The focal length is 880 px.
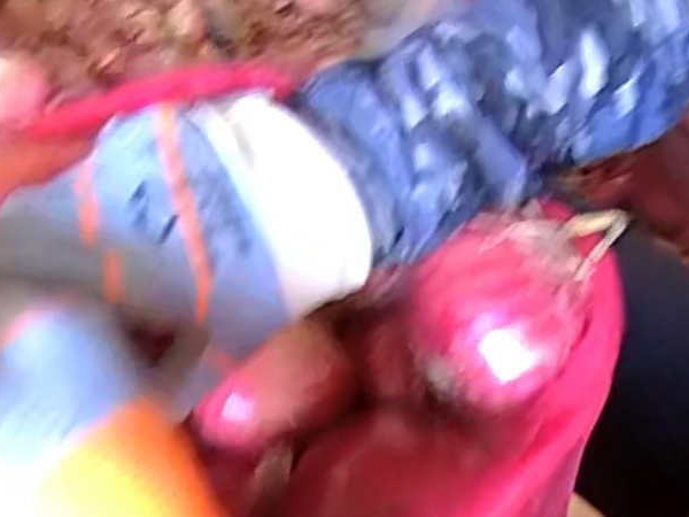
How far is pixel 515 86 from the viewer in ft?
1.148

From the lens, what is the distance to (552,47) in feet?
1.173

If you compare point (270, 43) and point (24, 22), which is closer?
point (24, 22)

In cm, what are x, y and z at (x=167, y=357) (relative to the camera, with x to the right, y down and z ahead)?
(-6.0, 3.4, 29.6)

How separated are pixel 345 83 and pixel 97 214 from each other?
0.370ft

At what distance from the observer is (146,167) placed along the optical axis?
0.285 metres

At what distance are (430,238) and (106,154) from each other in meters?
0.120

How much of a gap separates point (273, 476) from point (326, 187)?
0.111 metres

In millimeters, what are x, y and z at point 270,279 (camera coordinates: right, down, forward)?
(-26, 7, 304)

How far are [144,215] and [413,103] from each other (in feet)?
0.370

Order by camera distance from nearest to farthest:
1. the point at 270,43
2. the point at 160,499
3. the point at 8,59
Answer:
1. the point at 160,499
2. the point at 8,59
3. the point at 270,43

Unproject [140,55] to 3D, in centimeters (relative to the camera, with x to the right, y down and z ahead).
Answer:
(-30.7, -30.5, 131.2)

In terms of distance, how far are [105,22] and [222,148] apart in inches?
44.89

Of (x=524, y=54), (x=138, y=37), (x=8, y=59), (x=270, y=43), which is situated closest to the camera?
(x=524, y=54)

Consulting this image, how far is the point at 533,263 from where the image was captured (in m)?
0.321

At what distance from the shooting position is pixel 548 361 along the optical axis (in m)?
0.307

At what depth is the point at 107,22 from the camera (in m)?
1.352

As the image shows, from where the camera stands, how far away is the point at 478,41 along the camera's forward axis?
35.1 centimetres

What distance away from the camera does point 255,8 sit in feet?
5.730

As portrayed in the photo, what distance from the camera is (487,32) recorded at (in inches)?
13.91

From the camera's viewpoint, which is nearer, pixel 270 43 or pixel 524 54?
pixel 524 54

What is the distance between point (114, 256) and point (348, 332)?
157 mm

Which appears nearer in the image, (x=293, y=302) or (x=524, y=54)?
(x=293, y=302)
